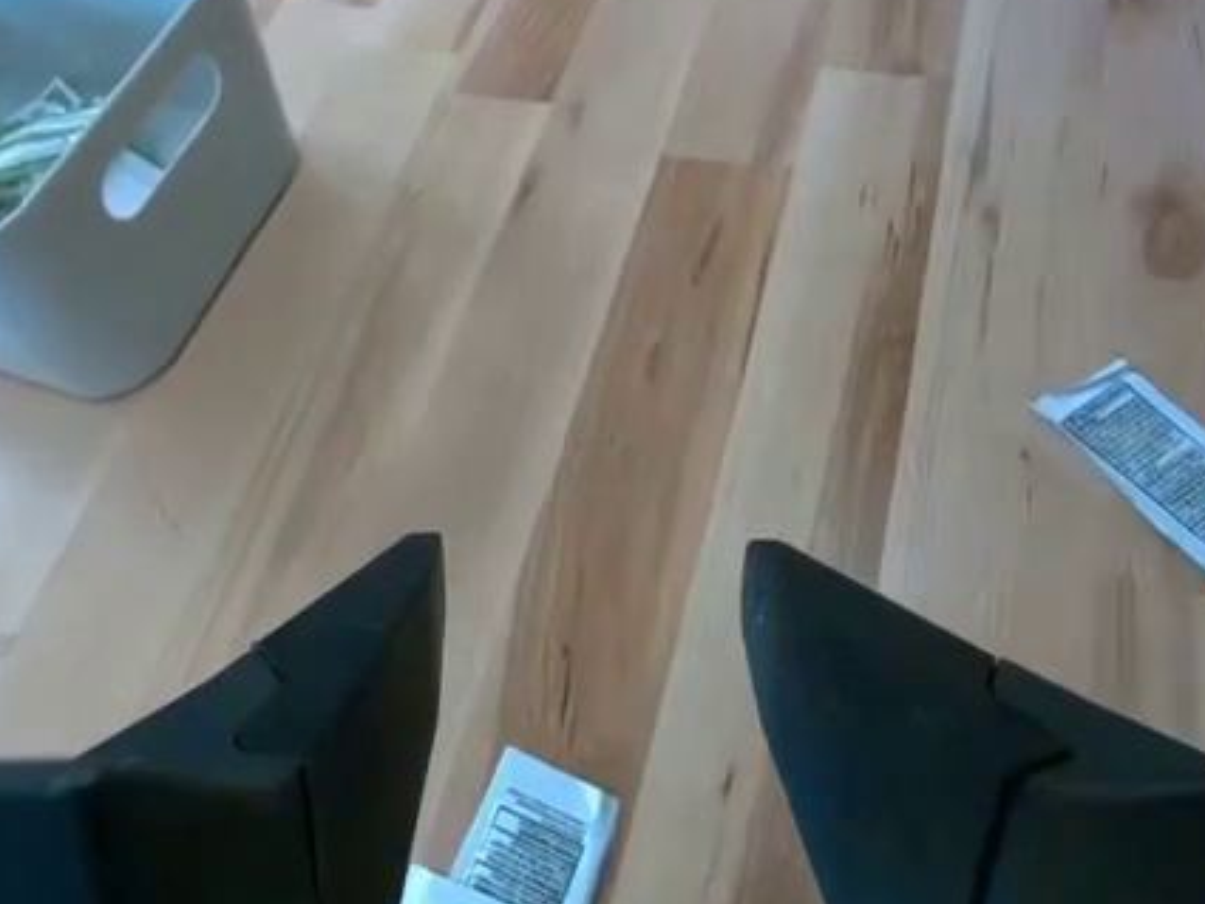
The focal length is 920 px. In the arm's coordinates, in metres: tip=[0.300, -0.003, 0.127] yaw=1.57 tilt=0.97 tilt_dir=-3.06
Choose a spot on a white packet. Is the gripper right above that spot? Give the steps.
White packet: at (525, 843)
Spot straight below the gripper: (637, 820)
Gap right in the image ~ -0.025 m
Gap up in the image ~ -0.004 m
Image right, in the arm's axes = (cos(yaw), sin(yaw)) = (cos(1.57), sin(1.57)) = (0.001, 1.000)
Image up, in the arm's axes = (-sin(yaw), cos(yaw)) = (-1.000, 0.001)
Move = gap right * image right + gap up * image up = -0.025 * (0.001, 1.000) + (-0.004) * (-1.000, 0.001) = (0.004, -0.025) m
Goal = tip + move = (0.300, -0.003) + (0.004, -0.025) = (0.304, -0.028) m
Distance to move = sqrt(0.004**2 + (-0.025)**2) = 0.025 m
Lined up (within 0.02 m)? 0.025 >= 0.02, so no
